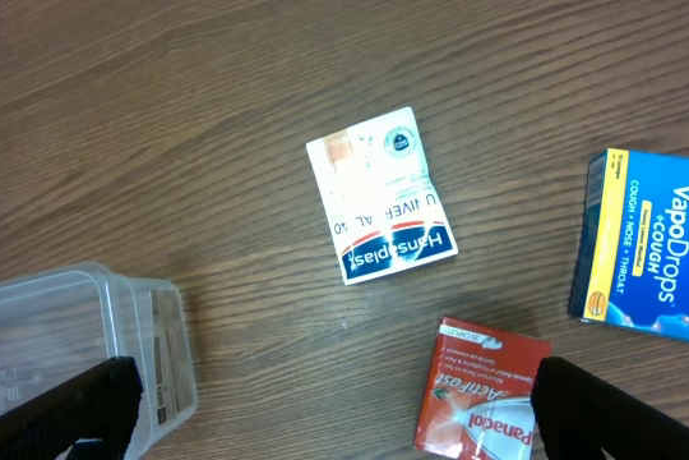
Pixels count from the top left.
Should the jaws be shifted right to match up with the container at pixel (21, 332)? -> no
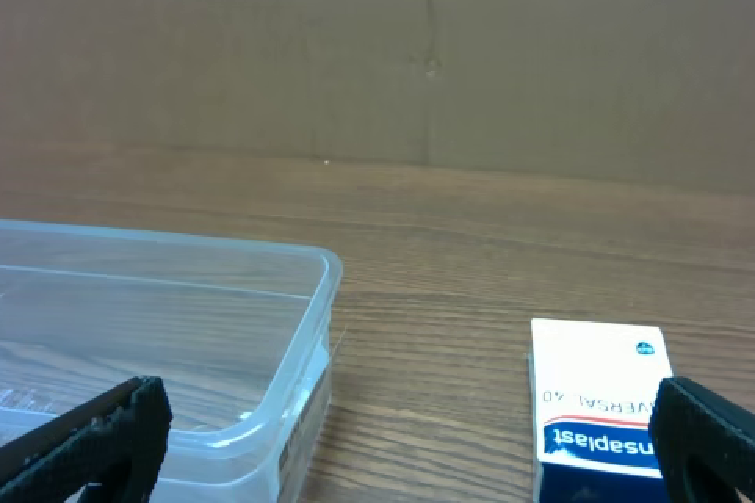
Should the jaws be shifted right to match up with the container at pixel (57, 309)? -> no
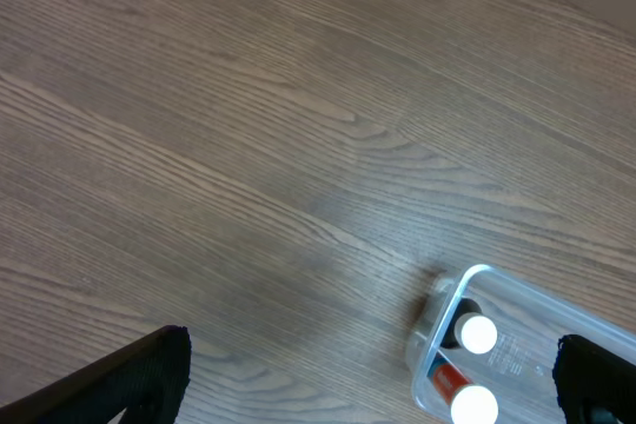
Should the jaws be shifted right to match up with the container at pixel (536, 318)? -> yes
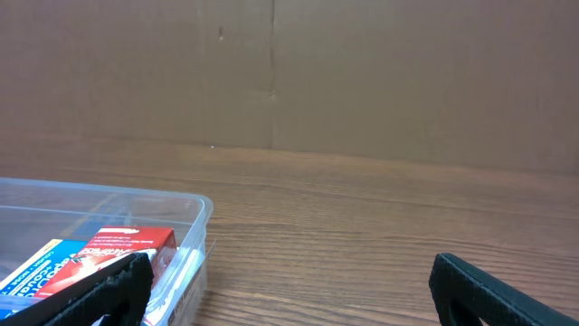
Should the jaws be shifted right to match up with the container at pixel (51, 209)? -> no
